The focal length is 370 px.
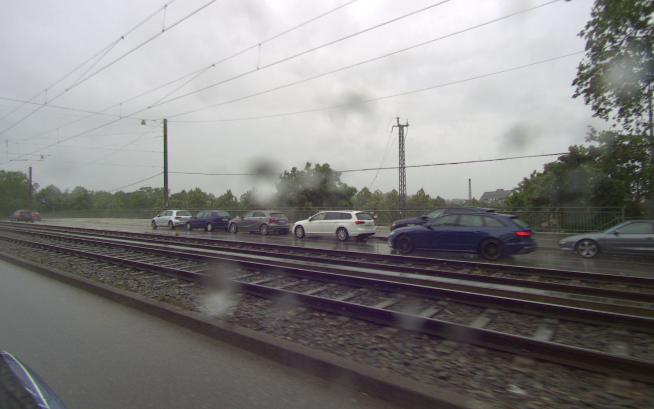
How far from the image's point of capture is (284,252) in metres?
11.6

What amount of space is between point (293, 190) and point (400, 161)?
14.1 meters

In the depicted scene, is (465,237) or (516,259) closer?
(516,259)

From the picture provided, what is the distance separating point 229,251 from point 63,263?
4.09 metres

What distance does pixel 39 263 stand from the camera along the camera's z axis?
8900mm

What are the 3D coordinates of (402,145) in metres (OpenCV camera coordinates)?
(8.52, -6.48, 41.61)

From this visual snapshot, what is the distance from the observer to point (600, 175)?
19.1m

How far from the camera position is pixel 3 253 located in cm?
1154

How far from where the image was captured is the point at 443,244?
11.8 meters

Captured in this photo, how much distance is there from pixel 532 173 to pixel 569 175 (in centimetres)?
485

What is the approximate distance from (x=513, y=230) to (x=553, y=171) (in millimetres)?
10774

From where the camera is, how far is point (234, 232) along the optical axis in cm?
2318

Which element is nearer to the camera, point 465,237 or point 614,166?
point 465,237

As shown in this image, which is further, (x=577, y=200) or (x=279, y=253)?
(x=577, y=200)

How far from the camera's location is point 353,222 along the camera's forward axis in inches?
692

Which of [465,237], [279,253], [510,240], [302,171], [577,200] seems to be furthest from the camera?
[302,171]

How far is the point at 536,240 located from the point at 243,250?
879 cm

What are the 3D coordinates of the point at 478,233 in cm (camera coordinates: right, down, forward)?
(452, 85, 1109)

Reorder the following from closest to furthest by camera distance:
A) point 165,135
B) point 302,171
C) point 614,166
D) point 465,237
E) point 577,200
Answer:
point 465,237 → point 577,200 → point 614,166 → point 302,171 → point 165,135

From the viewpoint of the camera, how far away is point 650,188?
20244 millimetres

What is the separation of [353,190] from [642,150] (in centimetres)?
2053

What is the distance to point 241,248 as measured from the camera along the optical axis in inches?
512

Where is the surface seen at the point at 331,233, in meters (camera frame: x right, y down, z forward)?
(0.21, 1.37, 18.24)
